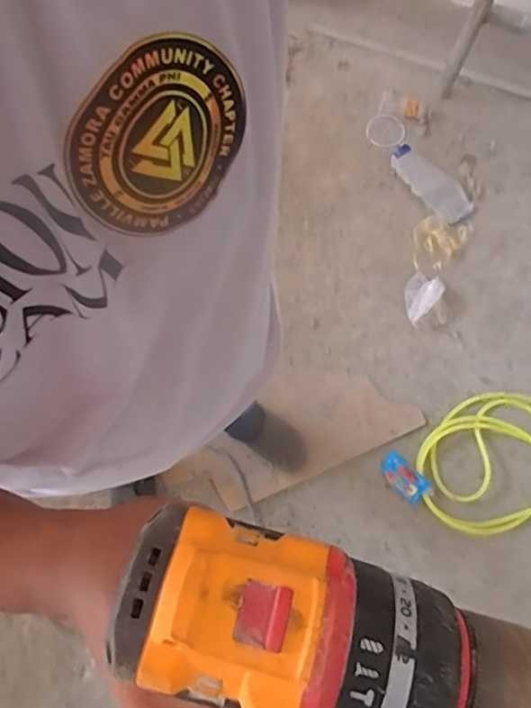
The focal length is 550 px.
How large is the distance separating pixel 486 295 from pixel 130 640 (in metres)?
1.569

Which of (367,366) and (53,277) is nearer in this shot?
(53,277)

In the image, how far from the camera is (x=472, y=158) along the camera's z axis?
1641mm

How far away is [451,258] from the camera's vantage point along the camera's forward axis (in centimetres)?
154.9

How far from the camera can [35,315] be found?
256mm

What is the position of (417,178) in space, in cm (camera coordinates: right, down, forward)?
(44.2, -51.0, 161.4)

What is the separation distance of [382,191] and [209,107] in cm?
150.6

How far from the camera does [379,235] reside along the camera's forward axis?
161.4 centimetres

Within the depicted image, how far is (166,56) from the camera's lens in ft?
0.652

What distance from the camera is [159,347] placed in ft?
1.063

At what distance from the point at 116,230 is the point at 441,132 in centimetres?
165.8

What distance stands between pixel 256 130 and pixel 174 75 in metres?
0.054

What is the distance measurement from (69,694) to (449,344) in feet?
4.196

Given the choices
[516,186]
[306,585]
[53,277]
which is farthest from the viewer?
[516,186]

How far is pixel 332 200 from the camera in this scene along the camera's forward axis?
1694mm

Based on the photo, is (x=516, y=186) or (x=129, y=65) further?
(x=516, y=186)

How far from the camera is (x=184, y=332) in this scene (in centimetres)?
33.0

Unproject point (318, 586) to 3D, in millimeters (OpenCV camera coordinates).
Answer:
(16, 71, 169)

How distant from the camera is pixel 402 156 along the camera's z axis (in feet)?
5.303

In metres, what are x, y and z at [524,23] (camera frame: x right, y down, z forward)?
(0.644, -0.821, 1.380)

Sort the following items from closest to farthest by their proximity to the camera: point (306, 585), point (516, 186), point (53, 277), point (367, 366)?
point (306, 585) < point (53, 277) < point (367, 366) < point (516, 186)

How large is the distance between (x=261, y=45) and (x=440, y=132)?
63.99 inches
